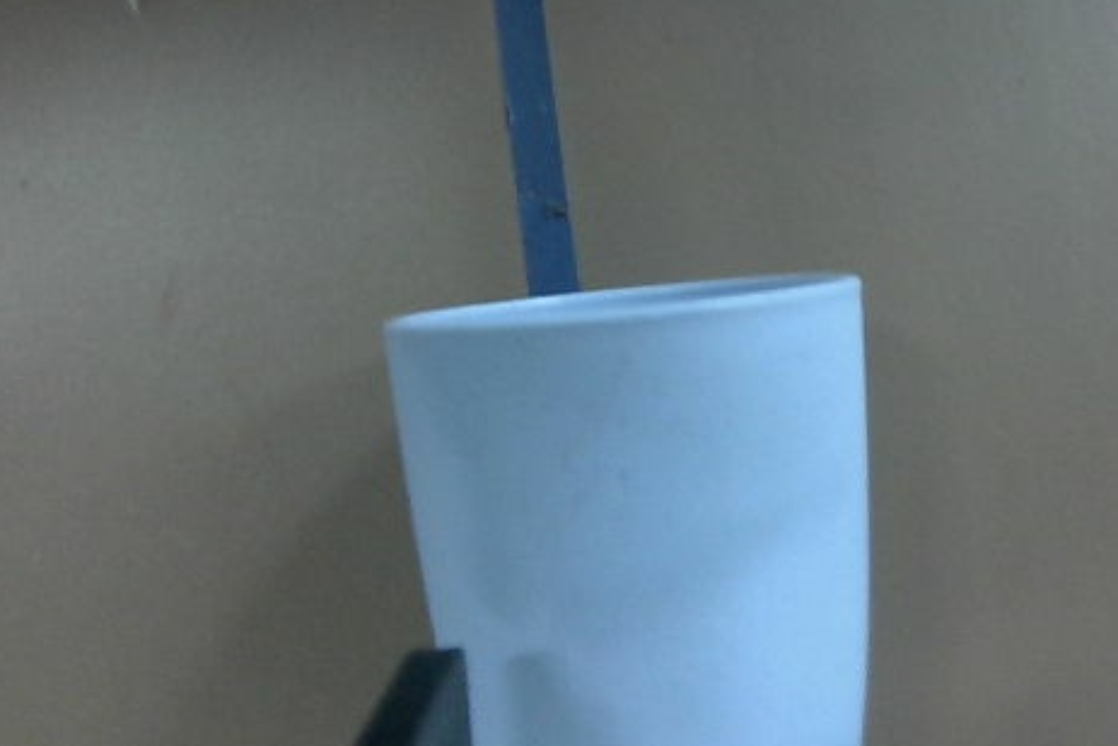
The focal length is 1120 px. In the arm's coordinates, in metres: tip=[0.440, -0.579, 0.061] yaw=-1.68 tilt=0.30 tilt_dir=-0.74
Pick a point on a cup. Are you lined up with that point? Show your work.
Cup: pixel (636, 459)
Where the gripper would land: (805, 664)
Offset right in the image ≈ -0.025 m
Offset up in the image ≈ 0.030 m
Image right, in the arm's axes = (cos(yaw), sin(yaw)) = (cos(-1.68), sin(-1.68)) = (-0.109, -0.994)
Image up, in the arm's axes = (-sin(yaw), cos(yaw)) = (0.994, -0.109)
Move = offset right * image right + offset up * image up = -0.025 * (-0.109, -0.994) + 0.030 * (0.994, -0.109) = (0.033, 0.022) m
Goal = tip + move = (0.440, -0.579) + (0.033, 0.022) = (0.473, -0.557) m
Length of the move = sqrt(0.033^2 + 0.022^2) = 0.040 m
Lined up (within 0.02 m)? 0.040 >= 0.02, so no
